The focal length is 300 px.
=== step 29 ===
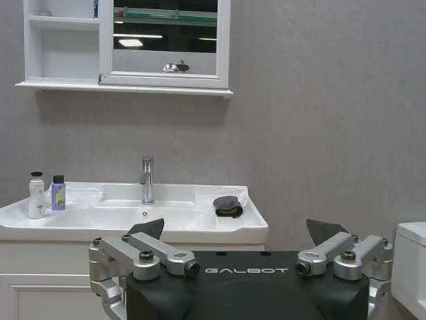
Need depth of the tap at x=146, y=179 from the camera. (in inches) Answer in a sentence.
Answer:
The tap at x=146, y=179 sits 45.7 inches from the camera.
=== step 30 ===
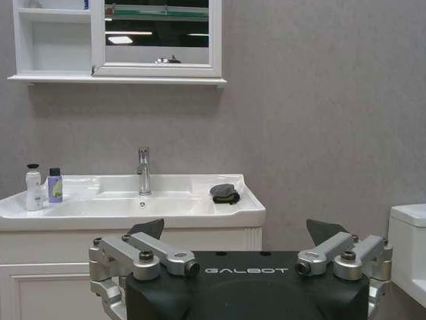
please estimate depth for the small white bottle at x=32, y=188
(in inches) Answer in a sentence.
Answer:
The small white bottle at x=32, y=188 appears at a camera distance of 36.9 inches.
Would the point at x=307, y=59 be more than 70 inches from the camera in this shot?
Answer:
No
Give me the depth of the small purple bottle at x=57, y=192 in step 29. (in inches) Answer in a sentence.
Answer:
The scene depth at the small purple bottle at x=57, y=192 in step 29 is 41.4 inches.
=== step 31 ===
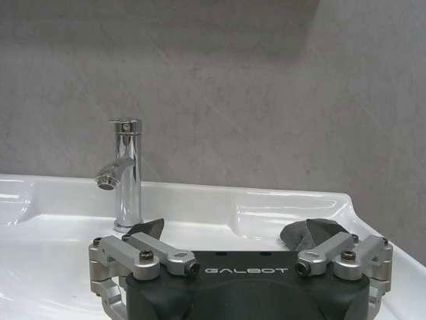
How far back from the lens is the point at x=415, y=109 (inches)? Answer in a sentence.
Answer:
The camera is separated from the point at x=415, y=109 by 21.7 inches.
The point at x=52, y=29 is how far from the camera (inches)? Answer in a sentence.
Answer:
Looking through the camera, the point at x=52, y=29 is about 21.2 inches away.
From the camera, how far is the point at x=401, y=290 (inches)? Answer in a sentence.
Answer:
The scene depth at the point at x=401, y=290 is 13.2 inches.
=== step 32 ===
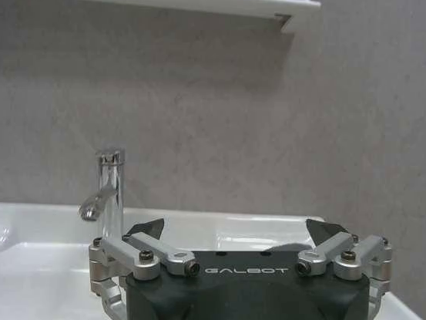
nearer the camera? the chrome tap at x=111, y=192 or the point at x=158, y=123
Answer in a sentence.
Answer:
Between the chrome tap at x=111, y=192 and the point at x=158, y=123, the one that comes first in depth is the chrome tap at x=111, y=192.
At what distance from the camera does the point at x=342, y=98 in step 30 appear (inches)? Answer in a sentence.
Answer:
The point at x=342, y=98 in step 30 sits 49.6 inches from the camera.
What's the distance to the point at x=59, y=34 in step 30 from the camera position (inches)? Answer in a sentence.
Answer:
Looking through the camera, the point at x=59, y=34 in step 30 is about 46.1 inches away.
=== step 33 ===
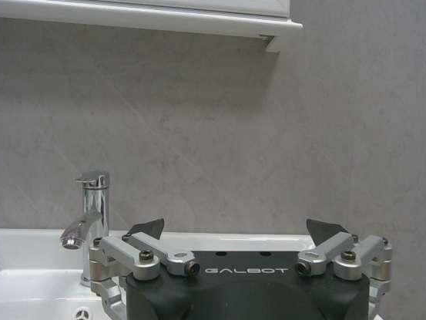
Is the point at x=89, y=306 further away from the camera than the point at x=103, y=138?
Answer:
No
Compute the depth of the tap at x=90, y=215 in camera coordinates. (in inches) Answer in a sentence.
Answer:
Seen from the camera, the tap at x=90, y=215 lies at a depth of 18.6 inches.
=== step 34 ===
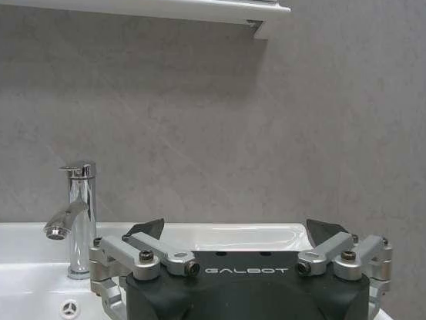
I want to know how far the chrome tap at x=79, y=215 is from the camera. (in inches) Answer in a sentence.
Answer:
The chrome tap at x=79, y=215 has a depth from the camera of 18.7 inches.
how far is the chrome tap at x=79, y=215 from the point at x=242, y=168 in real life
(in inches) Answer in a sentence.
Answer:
The point at x=242, y=168 and the chrome tap at x=79, y=215 sit about 11.7 inches from each other.
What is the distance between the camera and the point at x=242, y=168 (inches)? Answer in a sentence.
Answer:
By my estimate, the point at x=242, y=168 is 23.0 inches from the camera.
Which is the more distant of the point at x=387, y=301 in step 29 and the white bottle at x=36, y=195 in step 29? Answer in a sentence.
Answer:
Of the point at x=387, y=301 in step 29 and the white bottle at x=36, y=195 in step 29, the one farther from the camera is the point at x=387, y=301 in step 29.
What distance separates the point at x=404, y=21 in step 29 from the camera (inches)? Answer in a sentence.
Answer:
Relative to the camera, the point at x=404, y=21 in step 29 sits at a depth of 47.2 inches.
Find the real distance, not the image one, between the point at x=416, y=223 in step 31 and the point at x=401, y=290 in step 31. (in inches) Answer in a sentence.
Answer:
Going straight from the point at x=416, y=223 in step 31 to the point at x=401, y=290 in step 31 covers 12.3 inches.
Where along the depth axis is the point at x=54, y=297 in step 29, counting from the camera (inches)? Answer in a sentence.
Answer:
The range from the camera to the point at x=54, y=297 in step 29 is 32.2 inches.
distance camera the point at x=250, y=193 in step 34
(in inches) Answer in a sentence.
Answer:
The camera is separated from the point at x=250, y=193 in step 34 by 23.2 inches.
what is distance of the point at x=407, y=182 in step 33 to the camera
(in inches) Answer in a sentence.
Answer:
The camera is separated from the point at x=407, y=182 in step 33 by 24.0 inches.
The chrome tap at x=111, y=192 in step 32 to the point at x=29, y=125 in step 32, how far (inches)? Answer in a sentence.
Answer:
The Euclidean distance from the chrome tap at x=111, y=192 in step 32 to the point at x=29, y=125 in step 32 measures 9.0 inches.
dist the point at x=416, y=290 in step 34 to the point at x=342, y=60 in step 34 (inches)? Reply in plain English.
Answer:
Straight-line distance, the point at x=416, y=290 in step 34 to the point at x=342, y=60 in step 34: 20.6 inches.
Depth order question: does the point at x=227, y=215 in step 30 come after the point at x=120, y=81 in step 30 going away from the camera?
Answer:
No
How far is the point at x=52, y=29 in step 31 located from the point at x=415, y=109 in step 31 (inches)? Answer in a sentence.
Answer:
The actual distance between the point at x=52, y=29 in step 31 and the point at x=415, y=109 in step 31 is close to 27.0 inches.
